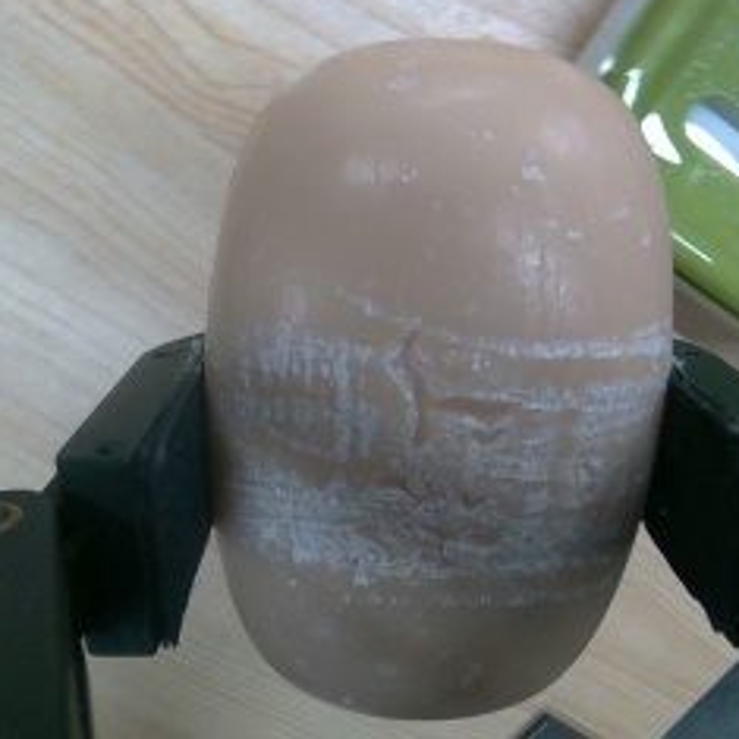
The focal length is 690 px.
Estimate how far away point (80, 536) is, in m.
0.069
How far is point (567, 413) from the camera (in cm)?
7.5
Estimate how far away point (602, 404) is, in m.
0.076
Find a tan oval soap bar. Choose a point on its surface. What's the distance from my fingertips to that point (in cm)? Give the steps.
Where the fingertips would meet: pixel (436, 401), depth ~ 11.2 cm
Tan oval soap bar: pixel (441, 300), depth ~ 7.0 cm
Ahead = object depth - fingertip depth = 7.0 - 11.2 = -4.2 cm
Right of the fingertips ~ -0.3 cm
Down from the fingertips ~ -1.3 cm
Straight-line distance = sqrt(ahead**2 + right**2 + down**2) = sqrt((-4.2)**2 + (-0.3)**2 + (-1.3)**2) = 4.4 cm
